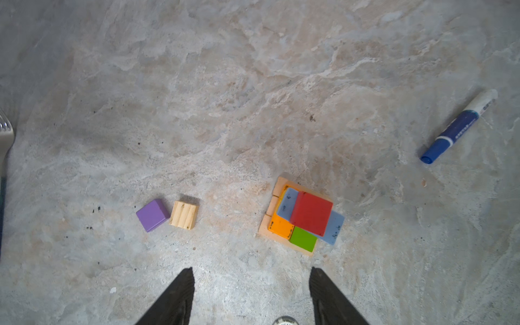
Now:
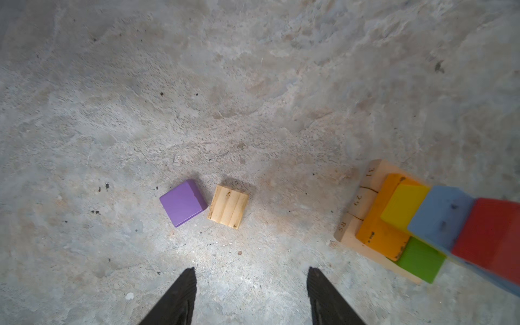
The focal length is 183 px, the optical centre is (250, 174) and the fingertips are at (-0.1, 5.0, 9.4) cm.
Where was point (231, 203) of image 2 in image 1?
[185, 211]
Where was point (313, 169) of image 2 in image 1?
[241, 186]
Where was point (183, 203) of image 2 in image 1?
[153, 215]
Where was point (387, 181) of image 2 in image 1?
[283, 190]
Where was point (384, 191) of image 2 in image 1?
[282, 197]
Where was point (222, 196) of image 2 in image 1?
[178, 207]
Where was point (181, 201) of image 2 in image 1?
[151, 213]
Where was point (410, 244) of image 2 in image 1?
[296, 227]
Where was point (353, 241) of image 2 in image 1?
[266, 231]
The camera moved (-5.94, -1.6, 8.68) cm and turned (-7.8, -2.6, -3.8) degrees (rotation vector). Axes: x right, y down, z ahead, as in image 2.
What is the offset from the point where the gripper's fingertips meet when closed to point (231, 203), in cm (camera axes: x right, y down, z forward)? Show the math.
In image 1: (185, 211)
Lens distortion: small
With the camera's turn undone = (185, 211) rotated by (7.8, 2.6, 3.8) degrees = (194, 181)
Disparity in x = 194 − 231 = -37 px
Pixels from centre = 194 − 250 = -56 px
Depth = (focal length × move right − pixels from centre × move ahead) / disparity = (183 × (-5.94) − (-56) × 8.68) / (-37) = (-1087.02 − (-486.08)) / (-37) = -600.94 / (-37) = 16.2 cm
Right of the camera ≈ -1.7 cm
Down from the camera ≈ 2.4 cm
Offset = (right, down, depth) − fingertips = (-1.7, 2.4, 16.2) − (-0.1, 5.0, 9.4) = (-1.6, -2.6, 6.8) cm
Is that point where the fingertips would close? no
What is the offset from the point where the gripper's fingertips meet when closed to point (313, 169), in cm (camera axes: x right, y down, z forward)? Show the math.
In image 1: (241, 186)
Lens distortion: small
With the camera's turn undone = (241, 186) rotated by (7.8, 2.6, 3.8) degrees = (249, 161)
Disparity in x = 249 − 313 = -64 px
Pixels from centre = 249 − 250 = -1 px
Depth = (focal length × move right − pixels from centre × move ahead) / disparity = (183 × (-5.94) − (-1) × 8.68) / (-64) = (-1087.02 − (-8.68)) / (-64) = -1078.34 / (-64) = 16.8 cm
Right of the camera = (x − centre x) × depth / focal length = (313 − 250) × 16.8 / 183 = 5.8 cm
Down from the camera = (y − centre y) × depth / focal length = (169 − 174) × 16.8 / 183 = -0.5 cm
Offset = (right, down, depth) − fingertips = (5.8, -0.5, 16.8) − (-0.1, 5.0, 9.4) = (5.9, -5.5, 7.4) cm
Is that point where the fingertips would close? no
